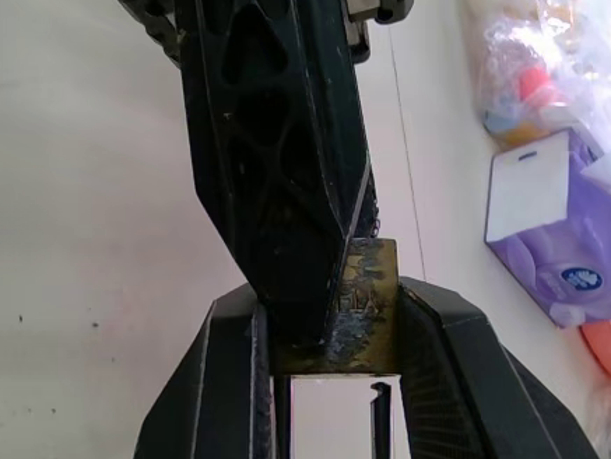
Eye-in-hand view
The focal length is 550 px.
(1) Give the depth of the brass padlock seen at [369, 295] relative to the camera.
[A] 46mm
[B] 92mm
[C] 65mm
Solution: B
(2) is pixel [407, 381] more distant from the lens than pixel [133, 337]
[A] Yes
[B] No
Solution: B
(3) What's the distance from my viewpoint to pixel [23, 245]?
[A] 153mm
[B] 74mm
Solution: A
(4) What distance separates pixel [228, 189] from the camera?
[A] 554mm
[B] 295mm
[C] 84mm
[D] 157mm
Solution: C
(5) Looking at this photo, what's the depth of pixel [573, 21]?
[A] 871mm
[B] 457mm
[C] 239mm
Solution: B
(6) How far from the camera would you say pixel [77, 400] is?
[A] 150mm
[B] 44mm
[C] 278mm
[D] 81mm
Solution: A
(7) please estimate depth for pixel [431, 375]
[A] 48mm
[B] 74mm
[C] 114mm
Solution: B
